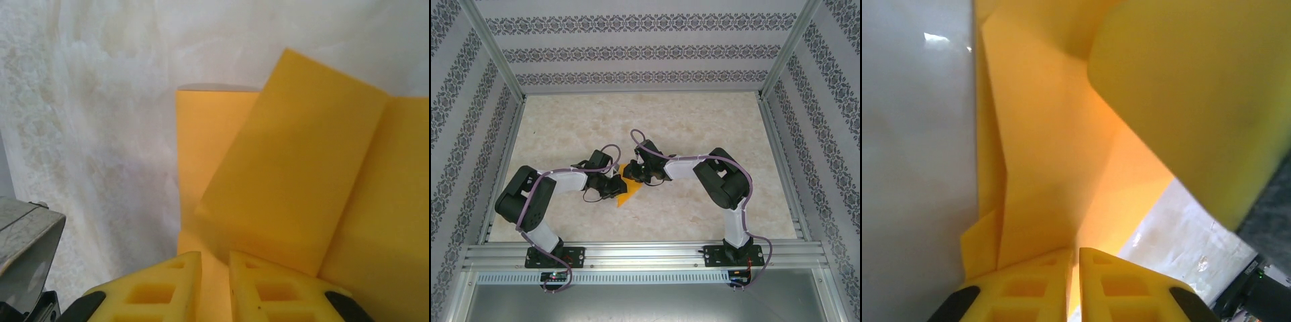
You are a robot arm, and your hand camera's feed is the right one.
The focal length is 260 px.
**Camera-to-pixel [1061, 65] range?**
2.5 in

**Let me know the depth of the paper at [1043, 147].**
2.7 in

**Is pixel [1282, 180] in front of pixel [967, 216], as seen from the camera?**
yes

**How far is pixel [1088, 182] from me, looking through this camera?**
3.4 in

